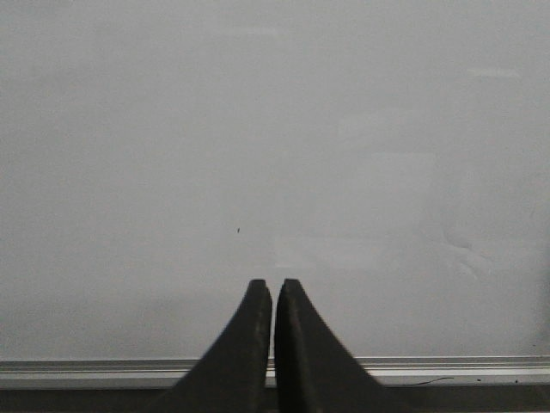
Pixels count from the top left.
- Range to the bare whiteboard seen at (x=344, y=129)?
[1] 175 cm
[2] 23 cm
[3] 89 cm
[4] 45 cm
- 2
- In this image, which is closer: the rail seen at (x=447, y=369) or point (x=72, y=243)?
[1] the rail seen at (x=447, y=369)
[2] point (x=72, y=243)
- 2
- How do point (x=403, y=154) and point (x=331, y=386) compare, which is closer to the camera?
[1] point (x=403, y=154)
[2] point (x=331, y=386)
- 2
